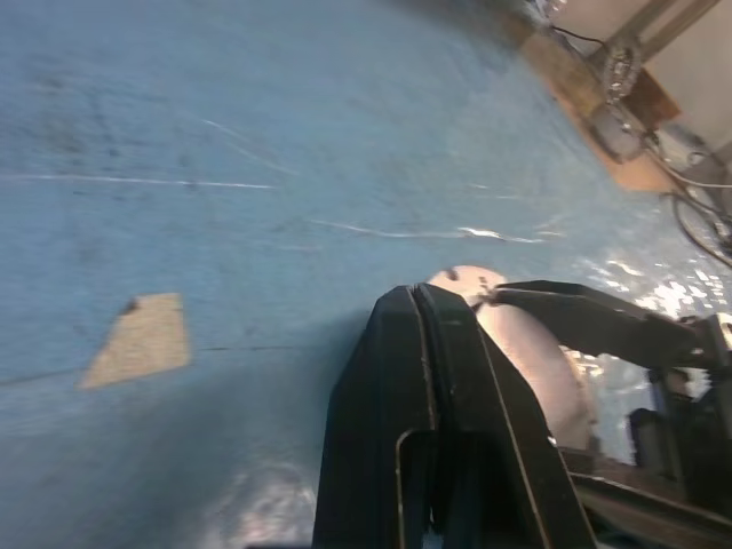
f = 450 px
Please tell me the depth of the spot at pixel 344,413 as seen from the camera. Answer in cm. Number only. 6.6
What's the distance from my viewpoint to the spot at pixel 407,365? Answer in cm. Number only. 6.8
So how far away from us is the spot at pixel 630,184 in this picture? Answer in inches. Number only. 23.8
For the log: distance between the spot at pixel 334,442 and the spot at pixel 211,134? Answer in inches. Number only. 6.5
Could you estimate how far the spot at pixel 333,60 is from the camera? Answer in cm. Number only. 29.6
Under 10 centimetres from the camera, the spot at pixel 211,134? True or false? False.
